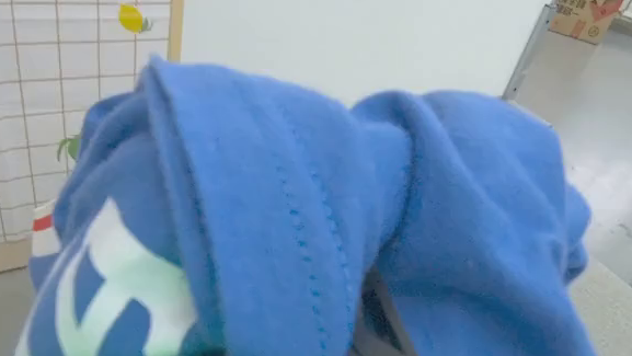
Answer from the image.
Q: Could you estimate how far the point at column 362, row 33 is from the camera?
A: I'd say 1.184 m.
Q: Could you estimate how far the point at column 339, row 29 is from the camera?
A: I'd say 1.142 m.
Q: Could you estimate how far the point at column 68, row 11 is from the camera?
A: I'd say 0.663 m.
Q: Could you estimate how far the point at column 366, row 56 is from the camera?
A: I'd say 1.226 m.
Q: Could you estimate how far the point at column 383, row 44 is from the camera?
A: I'd say 1.235 m.
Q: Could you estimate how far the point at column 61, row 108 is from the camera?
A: I'd say 0.729 m.
